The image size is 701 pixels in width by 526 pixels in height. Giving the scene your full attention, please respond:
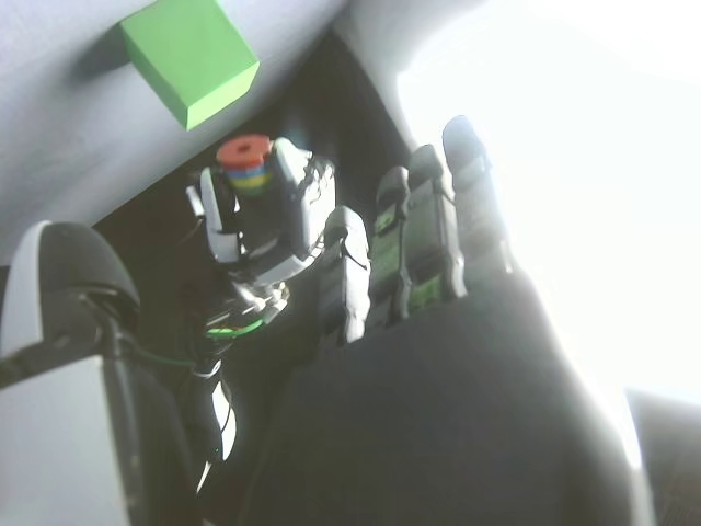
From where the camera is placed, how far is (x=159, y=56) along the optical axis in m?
0.246

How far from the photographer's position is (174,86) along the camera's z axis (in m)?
0.250

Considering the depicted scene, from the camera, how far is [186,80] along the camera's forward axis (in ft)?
0.827

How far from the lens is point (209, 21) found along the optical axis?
0.257 metres

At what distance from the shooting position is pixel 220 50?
25.9cm

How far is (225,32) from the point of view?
0.854 feet
